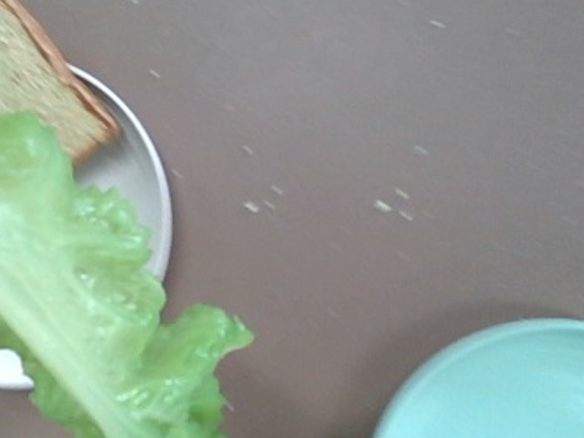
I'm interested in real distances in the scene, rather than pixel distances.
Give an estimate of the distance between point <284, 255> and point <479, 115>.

about 13.5 cm

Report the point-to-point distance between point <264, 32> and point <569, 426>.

about 28.2 cm

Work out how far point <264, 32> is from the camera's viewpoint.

about 40.7 cm

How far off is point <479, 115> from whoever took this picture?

about 40.4 cm

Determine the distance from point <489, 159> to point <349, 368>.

about 14.3 cm

